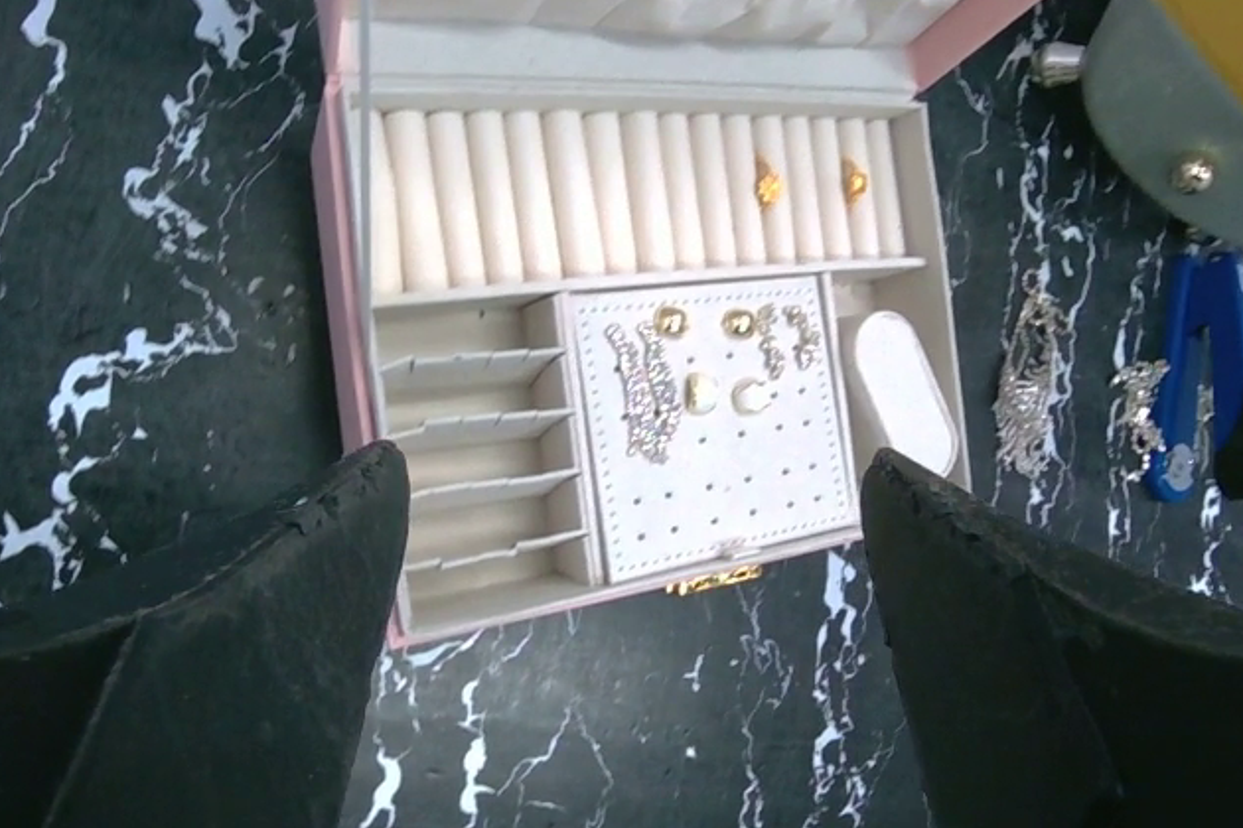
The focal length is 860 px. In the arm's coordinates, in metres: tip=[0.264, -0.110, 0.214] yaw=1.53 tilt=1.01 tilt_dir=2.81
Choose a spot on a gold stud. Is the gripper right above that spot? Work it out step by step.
Gold stud: at (855, 184)
Spot straight below the gripper: (456, 444)
Offset right in the picture ≈ 0.153 m
Offset up in the picture ≈ 0.101 m
Picture right, in the arm's axes = (cos(yaw), sin(yaw)) = (cos(1.53), sin(1.53)) = (0.041, 0.999)
Picture up, in the arm's axes = (-sin(yaw), cos(yaw)) = (-0.999, 0.041)
Move = offset right * picture right + offset up * picture up = 0.153 * (0.041, 0.999) + 0.101 * (-0.999, 0.041) = (-0.095, 0.157) m
Goal = tip + move = (0.264, -0.110) + (-0.095, 0.157) = (0.169, 0.047) m
Length of the move = sqrt((-0.095)^2 + 0.157^2) = 0.184 m
Lined up (within 0.02 m)? 0.184 >= 0.02, so no
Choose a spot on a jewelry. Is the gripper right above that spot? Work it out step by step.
Jewelry: at (1024, 401)
Spot straight below the gripper: (456, 444)
Offset right in the picture ≈ 0.326 m
Offset up in the picture ≈ 0.018 m
Picture right, in the arm's axes = (cos(yaw), sin(yaw)) = (cos(1.53), sin(1.53)) = (0.041, 0.999)
Picture up, in the arm's axes = (-sin(yaw), cos(yaw)) = (-0.999, 0.041)
Move = offset right * picture right + offset up * picture up = 0.326 * (0.041, 0.999) + 0.018 * (-0.999, 0.041) = (-0.005, 0.326) m
Goal = tip + move = (0.264, -0.110) + (-0.005, 0.326) = (0.259, 0.216) m
Length of the move = sqrt((-0.005)^2 + 0.326^2) = 0.326 m
Lined up (within 0.02 m)? 0.326 >= 0.02, so no
